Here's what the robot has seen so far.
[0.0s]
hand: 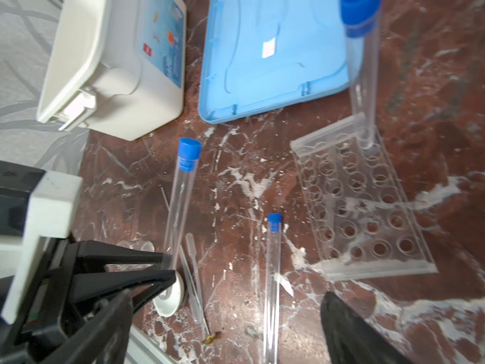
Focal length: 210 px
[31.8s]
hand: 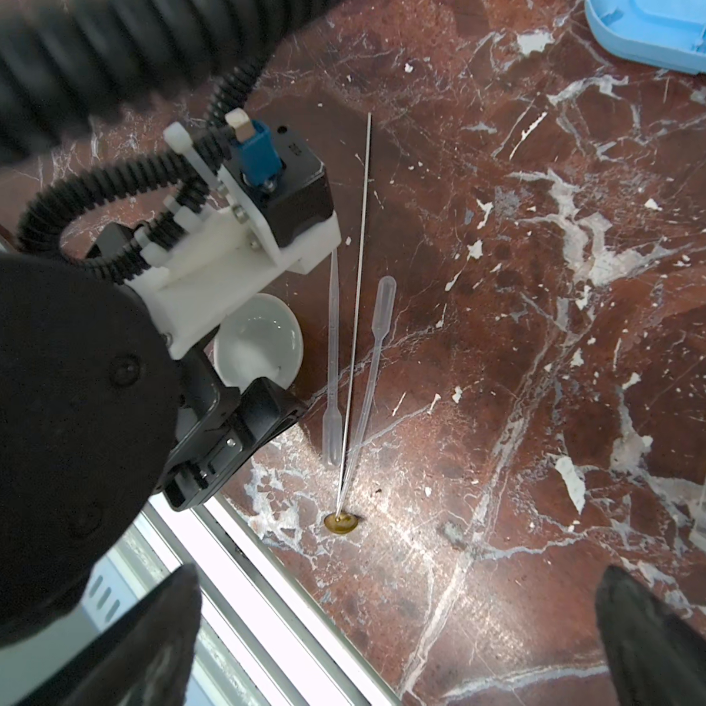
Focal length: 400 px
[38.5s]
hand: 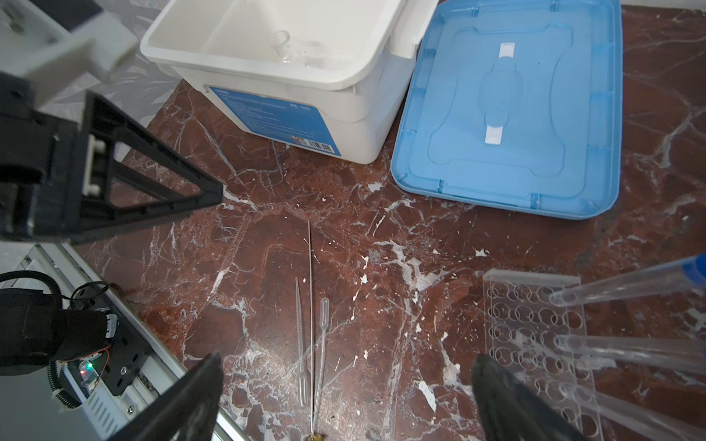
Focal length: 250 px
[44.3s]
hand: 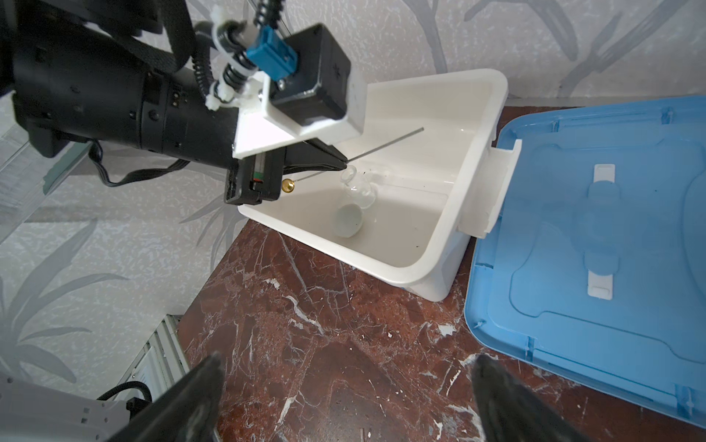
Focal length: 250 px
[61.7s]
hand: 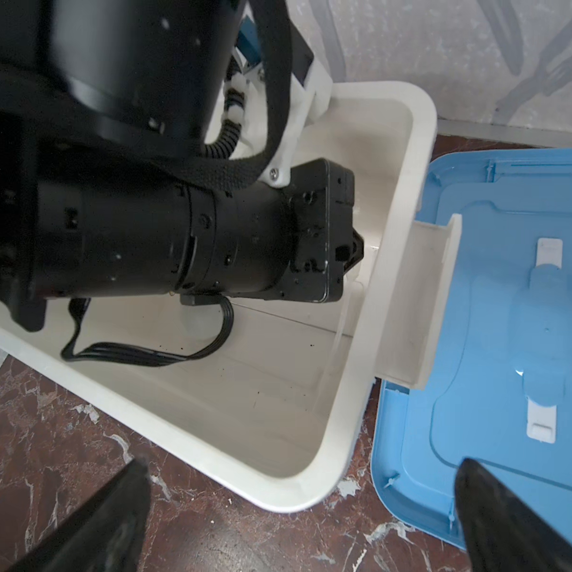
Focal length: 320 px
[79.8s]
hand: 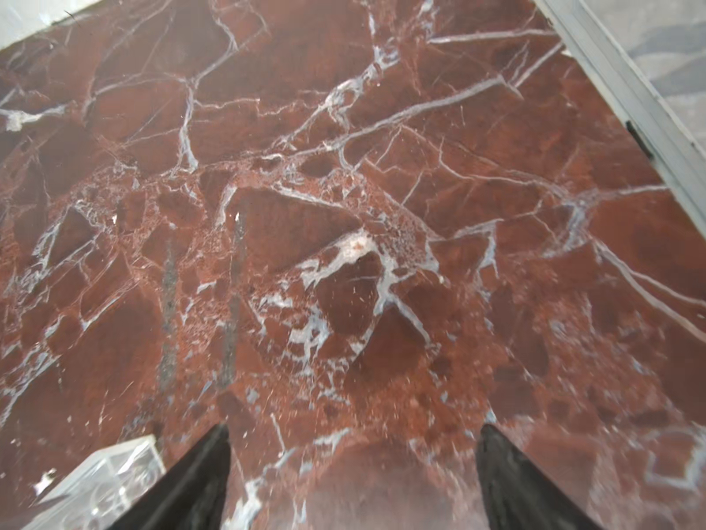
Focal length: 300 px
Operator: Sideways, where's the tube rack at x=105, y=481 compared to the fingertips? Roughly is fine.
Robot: 119 millimetres to the left
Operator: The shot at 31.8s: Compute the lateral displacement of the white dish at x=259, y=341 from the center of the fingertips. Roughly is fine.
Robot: 89 millimetres to the left
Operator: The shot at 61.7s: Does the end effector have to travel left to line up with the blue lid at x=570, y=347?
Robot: no
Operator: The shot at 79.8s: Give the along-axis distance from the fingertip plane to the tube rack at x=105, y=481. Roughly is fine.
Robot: 27 millimetres
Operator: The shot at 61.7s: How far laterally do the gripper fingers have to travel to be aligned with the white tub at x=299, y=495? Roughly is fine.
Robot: 2 millimetres to the right
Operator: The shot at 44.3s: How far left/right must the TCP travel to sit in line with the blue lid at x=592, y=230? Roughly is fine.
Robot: 298 millimetres to the right
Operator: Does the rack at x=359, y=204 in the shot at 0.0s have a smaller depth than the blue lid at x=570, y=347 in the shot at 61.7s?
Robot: yes
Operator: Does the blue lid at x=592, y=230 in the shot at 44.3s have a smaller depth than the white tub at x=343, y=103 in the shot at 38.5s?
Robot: no
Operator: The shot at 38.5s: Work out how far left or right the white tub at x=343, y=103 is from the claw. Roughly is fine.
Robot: 3 millimetres to the right
